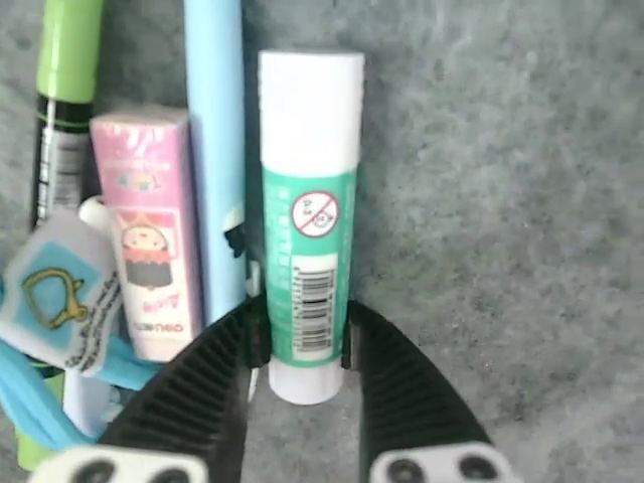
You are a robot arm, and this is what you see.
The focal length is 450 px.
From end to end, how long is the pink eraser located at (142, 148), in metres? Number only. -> 0.059
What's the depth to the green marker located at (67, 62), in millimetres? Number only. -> 87
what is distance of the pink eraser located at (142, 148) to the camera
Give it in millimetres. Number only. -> 86
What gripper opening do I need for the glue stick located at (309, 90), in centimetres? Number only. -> 1.8
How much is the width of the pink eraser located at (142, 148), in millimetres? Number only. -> 17
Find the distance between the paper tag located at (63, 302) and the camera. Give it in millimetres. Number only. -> 95
